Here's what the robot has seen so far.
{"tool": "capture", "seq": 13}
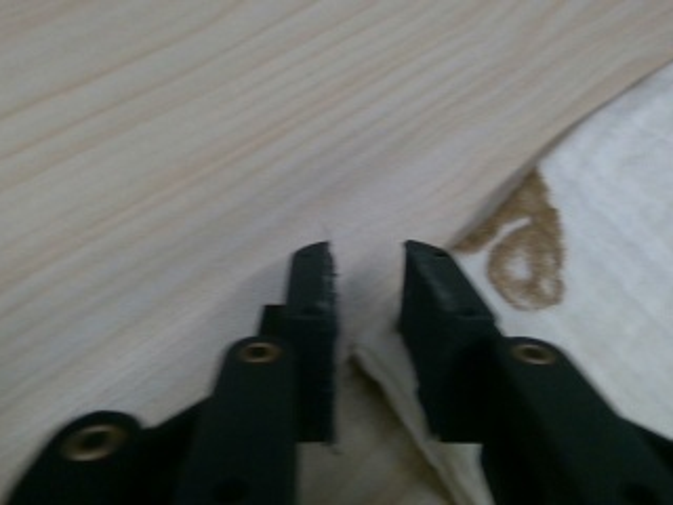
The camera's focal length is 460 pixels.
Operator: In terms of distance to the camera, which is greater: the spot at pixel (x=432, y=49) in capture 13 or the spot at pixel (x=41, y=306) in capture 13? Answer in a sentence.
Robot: The spot at pixel (x=432, y=49) in capture 13 is more distant.
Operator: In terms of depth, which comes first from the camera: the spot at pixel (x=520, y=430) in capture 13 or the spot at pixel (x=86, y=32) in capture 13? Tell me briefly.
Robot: Going with the spot at pixel (x=520, y=430) in capture 13.
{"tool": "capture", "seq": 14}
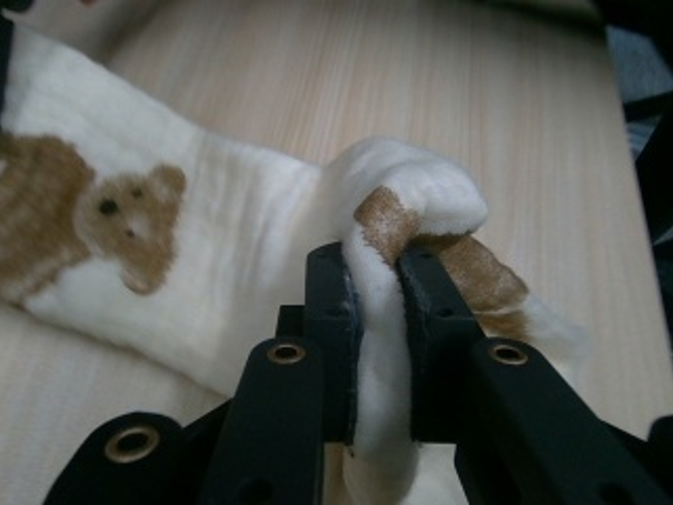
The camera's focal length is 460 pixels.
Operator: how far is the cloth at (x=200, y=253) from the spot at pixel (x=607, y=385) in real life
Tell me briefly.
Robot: Around 139 mm.
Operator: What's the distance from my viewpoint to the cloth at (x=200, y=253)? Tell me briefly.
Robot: Somewhere near 120 mm.
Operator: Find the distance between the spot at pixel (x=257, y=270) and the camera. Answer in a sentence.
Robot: I'd say 119 mm.
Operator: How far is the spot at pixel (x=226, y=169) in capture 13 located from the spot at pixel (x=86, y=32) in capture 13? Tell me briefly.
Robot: About 75 mm apart.
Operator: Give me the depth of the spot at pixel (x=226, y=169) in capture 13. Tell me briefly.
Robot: Roughly 131 mm from the viewpoint.
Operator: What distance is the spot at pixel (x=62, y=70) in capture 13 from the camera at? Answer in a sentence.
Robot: Its depth is about 144 mm.
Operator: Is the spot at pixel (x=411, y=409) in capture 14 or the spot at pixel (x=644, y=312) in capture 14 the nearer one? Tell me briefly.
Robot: Looks like the spot at pixel (x=411, y=409) in capture 14.
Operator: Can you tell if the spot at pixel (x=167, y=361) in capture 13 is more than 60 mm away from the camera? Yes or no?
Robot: Yes
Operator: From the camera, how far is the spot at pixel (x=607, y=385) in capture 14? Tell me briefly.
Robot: 154 mm, roughly.
